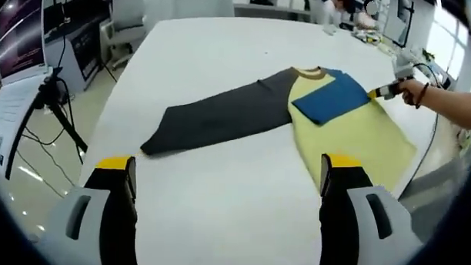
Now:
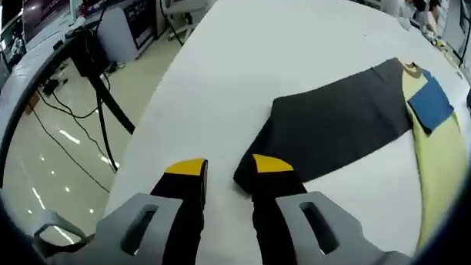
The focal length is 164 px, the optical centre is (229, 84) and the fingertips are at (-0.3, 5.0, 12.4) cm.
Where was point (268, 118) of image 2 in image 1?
[161, 121]
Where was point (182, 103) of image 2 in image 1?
[120, 120]
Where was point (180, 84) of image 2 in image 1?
[119, 108]
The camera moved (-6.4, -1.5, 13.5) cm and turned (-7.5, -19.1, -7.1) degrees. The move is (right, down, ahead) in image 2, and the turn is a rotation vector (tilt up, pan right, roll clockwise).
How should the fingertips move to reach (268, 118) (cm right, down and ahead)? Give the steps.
Match in image 1: (161, 121)
Lens distortion: too large to triangulate
Depth ≈ 17.7 cm
Right of the camera ≈ 4.5 cm
Down from the camera ≈ 3.8 cm
From the fingertips = (right, down, depth) - fingertips = (4.5, 3.8, 17.7) - (-0.3, 5.0, 12.4) = (4.8, -1.2, 5.3) cm
Between the fingers? no
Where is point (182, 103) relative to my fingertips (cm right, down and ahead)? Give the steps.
Match in image 1: (120, 120)
Lens distortion: too large to triangulate
Depth ≈ 20.7 cm
Right of the camera ≈ -6.1 cm
Down from the camera ≈ 2.5 cm
From the fingertips = (right, down, depth) - fingertips = (-6.1, 2.5, 20.7) - (-0.3, 5.0, 12.4) = (-5.8, -2.5, 8.3) cm
Between the fingers? no
